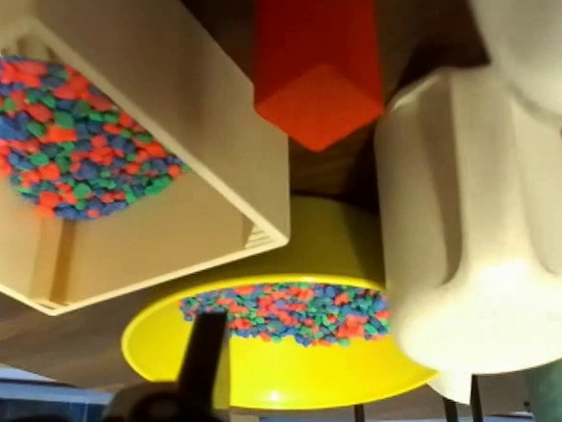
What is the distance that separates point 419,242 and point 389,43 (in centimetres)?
7.6

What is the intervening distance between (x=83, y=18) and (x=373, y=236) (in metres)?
0.172

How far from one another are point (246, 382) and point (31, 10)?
0.306 m

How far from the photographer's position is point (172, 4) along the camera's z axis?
0.804ft

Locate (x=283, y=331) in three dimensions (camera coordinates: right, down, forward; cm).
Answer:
(0.2, 7.2, 41.8)

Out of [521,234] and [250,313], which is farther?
[250,313]

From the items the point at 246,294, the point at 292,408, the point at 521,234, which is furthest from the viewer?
the point at 292,408

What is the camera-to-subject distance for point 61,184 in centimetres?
31.5

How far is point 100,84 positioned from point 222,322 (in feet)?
0.276

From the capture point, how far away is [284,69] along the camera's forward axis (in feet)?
0.668

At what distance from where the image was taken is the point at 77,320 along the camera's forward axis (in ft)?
1.510

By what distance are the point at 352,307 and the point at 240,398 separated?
0.105m

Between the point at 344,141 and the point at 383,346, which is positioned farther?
the point at 383,346

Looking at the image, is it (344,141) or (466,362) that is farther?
(344,141)

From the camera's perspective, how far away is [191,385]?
12.5 centimetres

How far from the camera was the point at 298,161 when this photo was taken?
0.324m

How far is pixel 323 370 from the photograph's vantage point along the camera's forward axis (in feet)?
1.436

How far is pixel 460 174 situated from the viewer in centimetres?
23.4

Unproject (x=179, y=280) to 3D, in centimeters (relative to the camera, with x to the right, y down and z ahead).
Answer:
(-4.4, 3.0, 30.4)

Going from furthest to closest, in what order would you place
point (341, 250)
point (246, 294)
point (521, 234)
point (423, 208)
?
1. point (246, 294)
2. point (341, 250)
3. point (423, 208)
4. point (521, 234)

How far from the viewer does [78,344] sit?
0.499 meters

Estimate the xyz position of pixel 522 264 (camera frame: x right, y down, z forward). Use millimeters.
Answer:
(76, 17, 220)

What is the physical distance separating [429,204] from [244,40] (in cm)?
9.1
